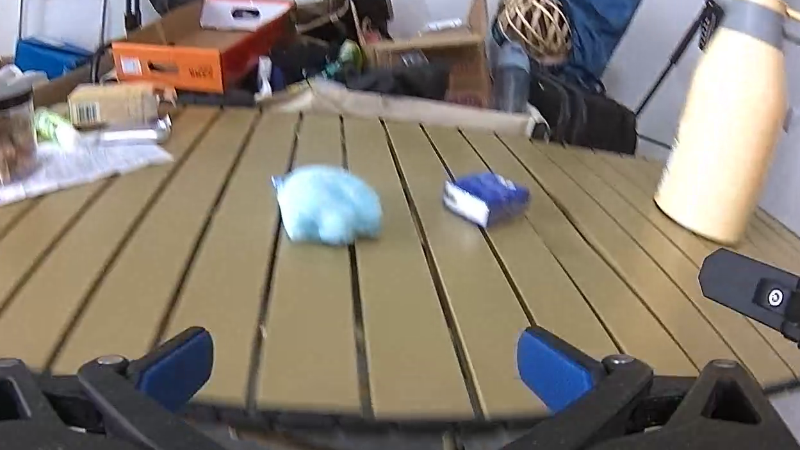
<question>Width across the crumpled light-blue wad, please. Answer in inches. Just the number.</question>
<answer>3.3</answer>
<question>What would you say the width of the small blue-and-white packet is in inches? Just the number.</question>
<answer>3.1</answer>
<question>distance from the small blue-and-white packet near x=487, y=199 to the jar near x=0, y=134 in inches? Just the number.</question>
<answer>19.2</answer>
<question>which is nearer, the olive slatted table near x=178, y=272 or the crumpled light-blue wad</question>
<answer>olive slatted table</answer>
<question>distance the olive slatted table and the tall cream thermos jug near x=732, y=118
Answer in inches. Just the number.</question>
<answer>23.0</answer>
